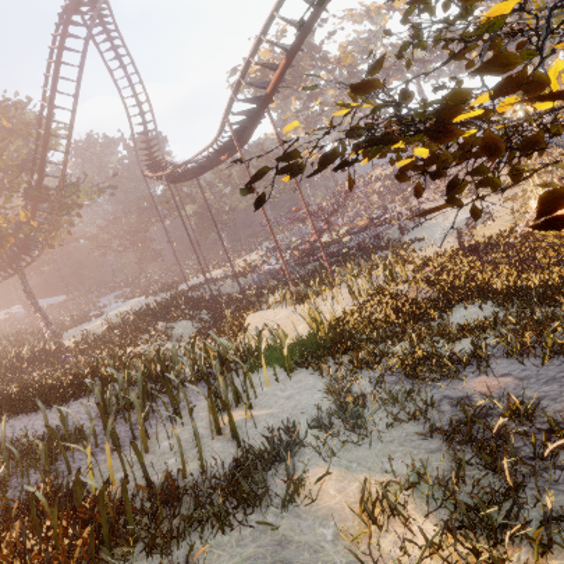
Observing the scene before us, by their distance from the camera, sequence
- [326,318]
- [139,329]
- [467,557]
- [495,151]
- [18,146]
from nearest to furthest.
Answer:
[495,151] < [467,557] < [326,318] < [139,329] < [18,146]

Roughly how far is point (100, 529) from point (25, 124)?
104 ft

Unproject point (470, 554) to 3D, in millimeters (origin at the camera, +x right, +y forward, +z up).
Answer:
(1443, 3911, -2094)

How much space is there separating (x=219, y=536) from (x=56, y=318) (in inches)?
2364

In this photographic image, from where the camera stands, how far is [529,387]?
21.5 feet

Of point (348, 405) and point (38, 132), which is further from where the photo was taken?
point (38, 132)

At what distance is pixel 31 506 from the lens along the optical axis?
18.2ft

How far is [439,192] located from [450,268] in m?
32.7

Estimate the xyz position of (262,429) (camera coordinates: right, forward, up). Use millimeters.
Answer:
(-356, 7467, -2298)

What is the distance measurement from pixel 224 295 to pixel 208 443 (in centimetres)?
2632

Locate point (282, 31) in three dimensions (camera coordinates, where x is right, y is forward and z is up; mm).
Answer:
(-99, 50356, 30248)

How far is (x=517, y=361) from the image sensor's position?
734 cm

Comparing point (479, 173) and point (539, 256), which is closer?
point (479, 173)

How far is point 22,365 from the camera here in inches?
952

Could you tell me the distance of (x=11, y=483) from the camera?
310 inches

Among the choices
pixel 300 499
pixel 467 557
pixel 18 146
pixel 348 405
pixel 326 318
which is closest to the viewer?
pixel 467 557

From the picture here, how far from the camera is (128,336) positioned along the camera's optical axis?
899 inches

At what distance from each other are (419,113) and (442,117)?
14 centimetres

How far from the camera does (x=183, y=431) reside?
326 inches

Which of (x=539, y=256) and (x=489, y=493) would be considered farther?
(x=539, y=256)

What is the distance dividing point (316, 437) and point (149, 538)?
245cm

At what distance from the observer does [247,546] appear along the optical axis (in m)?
4.78

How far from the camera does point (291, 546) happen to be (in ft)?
15.3
